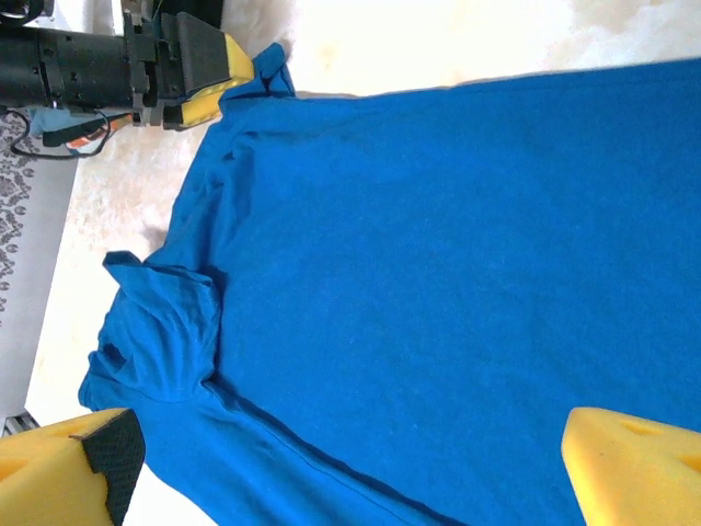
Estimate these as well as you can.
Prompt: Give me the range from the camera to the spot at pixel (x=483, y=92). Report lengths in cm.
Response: 26.2 cm.

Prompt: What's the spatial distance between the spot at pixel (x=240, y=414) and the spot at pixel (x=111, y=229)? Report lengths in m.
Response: 0.342 m.

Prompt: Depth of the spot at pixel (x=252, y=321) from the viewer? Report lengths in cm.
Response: 35.9 cm.

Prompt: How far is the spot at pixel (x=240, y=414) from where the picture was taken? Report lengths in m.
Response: 0.348 m.

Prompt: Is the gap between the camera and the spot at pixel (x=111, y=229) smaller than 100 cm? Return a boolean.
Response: True

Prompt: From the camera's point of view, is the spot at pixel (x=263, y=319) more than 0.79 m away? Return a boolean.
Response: False

